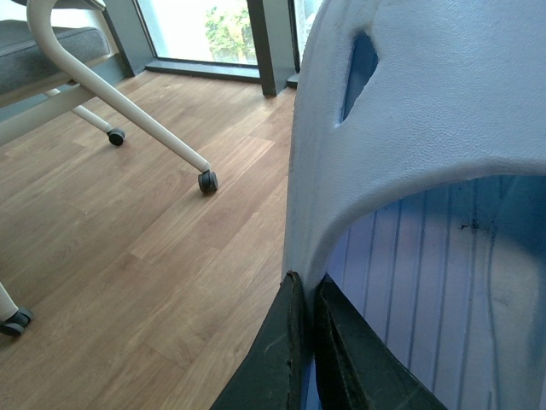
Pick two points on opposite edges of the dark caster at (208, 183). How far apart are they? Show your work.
Real span ≈ 5.8 cm
Endpoints: (206, 171), (210, 192)
Span in pixels = √((210 - 206)² + (192 - 171)²) = 21 px
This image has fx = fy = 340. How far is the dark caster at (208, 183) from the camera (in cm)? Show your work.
Depth = focal length · real span / span in pixels = 340 · 5.8 / 21 = 93.9 cm
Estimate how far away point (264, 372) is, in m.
0.062
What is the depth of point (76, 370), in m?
0.620
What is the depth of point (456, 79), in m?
0.068
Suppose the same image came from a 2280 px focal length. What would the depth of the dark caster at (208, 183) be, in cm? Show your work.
Depth = focal length · real span / span in pixels = 2280 · 5.8 / 21 = 629.7 cm
